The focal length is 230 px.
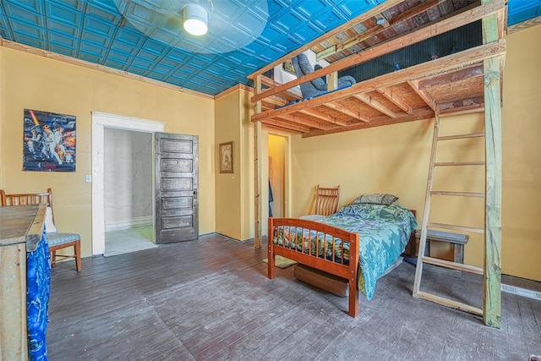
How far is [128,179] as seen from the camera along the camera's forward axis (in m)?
5.93

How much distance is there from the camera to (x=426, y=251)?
3.36 m

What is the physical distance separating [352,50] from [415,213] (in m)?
3.03

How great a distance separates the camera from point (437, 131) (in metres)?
3.02

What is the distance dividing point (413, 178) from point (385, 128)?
965 millimetres

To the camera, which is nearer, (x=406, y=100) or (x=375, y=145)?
(x=406, y=100)

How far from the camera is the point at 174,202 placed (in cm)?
448

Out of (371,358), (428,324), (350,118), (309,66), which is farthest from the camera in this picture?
(350,118)

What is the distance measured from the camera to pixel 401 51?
3.79 m

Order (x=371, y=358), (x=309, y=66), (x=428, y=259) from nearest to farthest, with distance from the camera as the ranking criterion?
(x=371, y=358), (x=428, y=259), (x=309, y=66)

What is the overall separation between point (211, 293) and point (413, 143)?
365cm

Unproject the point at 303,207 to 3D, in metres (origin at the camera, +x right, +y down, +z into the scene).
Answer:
(0.78, 0.63, 5.40)

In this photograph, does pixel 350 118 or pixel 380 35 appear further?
pixel 350 118

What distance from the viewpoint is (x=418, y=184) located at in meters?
3.65

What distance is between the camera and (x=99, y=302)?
7.72 ft

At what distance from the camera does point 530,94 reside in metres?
2.76

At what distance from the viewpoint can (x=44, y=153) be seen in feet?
10.9

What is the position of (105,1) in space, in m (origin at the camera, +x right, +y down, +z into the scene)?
(-1.71, -1.86, 2.40)

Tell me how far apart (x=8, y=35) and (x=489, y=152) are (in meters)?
5.57

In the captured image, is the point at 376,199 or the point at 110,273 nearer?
the point at 110,273

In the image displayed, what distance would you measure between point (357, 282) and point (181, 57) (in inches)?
151

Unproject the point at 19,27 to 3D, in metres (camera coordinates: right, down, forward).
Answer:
(-3.03, -1.85, 2.80)

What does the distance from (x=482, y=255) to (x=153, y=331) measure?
401 centimetres
